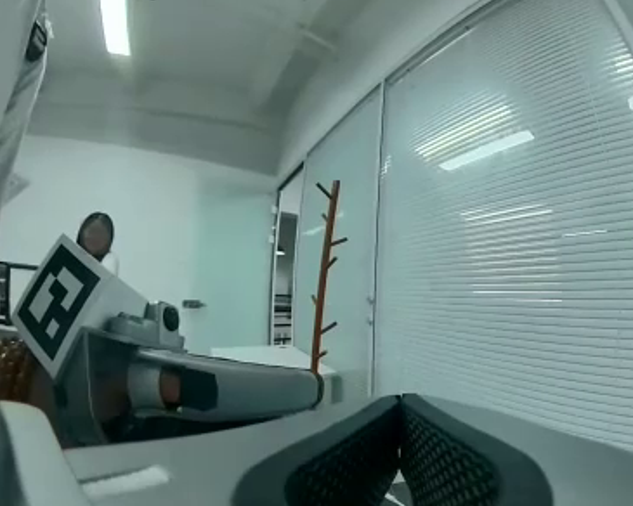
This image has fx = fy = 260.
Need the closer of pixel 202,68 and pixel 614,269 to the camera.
pixel 614,269

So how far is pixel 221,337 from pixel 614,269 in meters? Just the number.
3.57

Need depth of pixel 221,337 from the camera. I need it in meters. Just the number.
3.22

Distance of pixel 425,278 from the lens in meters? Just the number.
1.01

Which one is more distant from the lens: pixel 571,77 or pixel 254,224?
pixel 254,224

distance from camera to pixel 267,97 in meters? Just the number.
3.51

